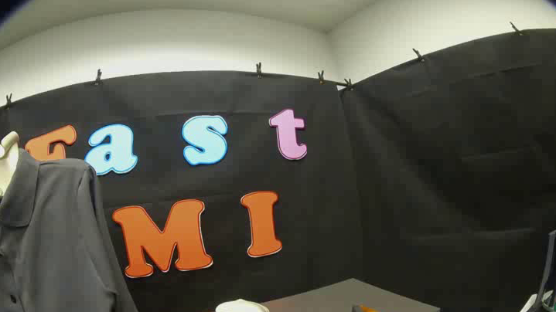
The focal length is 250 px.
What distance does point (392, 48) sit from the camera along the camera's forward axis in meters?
1.435

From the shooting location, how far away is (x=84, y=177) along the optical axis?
1.134 ft

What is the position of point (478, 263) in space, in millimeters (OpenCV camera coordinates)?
(810, 433, 687)

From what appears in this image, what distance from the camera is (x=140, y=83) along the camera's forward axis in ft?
3.440

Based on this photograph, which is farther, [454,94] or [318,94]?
[318,94]

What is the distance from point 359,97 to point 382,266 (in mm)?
1081

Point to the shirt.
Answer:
[38, 272]

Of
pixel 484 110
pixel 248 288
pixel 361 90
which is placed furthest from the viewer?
pixel 361 90

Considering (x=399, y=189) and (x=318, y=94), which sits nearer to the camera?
(x=399, y=189)

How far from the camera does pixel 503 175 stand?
0.683 meters

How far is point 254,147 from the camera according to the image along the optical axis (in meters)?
1.174

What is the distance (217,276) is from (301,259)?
41.6 cm

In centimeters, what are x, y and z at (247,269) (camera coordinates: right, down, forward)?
(-13.8, 55.8, 99.4)

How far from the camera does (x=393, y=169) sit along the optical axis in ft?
3.759

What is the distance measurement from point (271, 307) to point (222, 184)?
69.2 centimetres

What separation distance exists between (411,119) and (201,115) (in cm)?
96.4

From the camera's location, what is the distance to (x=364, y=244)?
1.227 meters

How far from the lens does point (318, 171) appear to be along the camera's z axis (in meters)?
1.273
